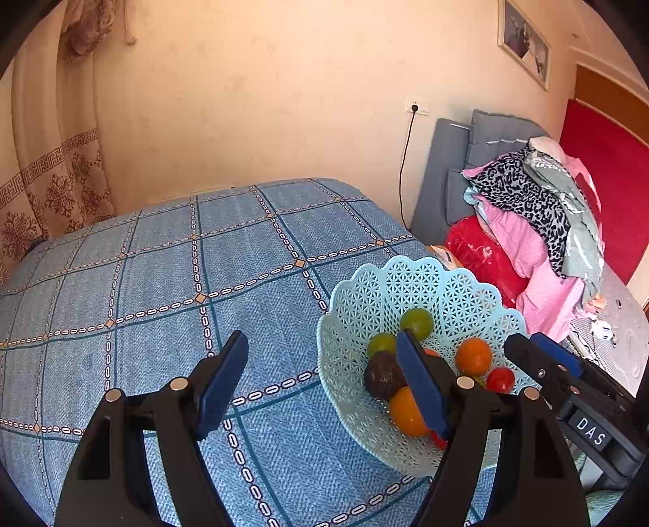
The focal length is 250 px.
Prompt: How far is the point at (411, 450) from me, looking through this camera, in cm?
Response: 13.0

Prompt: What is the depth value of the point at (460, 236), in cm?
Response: 123.4

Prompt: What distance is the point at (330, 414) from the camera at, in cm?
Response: 18.1

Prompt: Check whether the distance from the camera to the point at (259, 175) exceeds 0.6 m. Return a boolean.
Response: true

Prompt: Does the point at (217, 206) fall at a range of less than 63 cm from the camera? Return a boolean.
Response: true

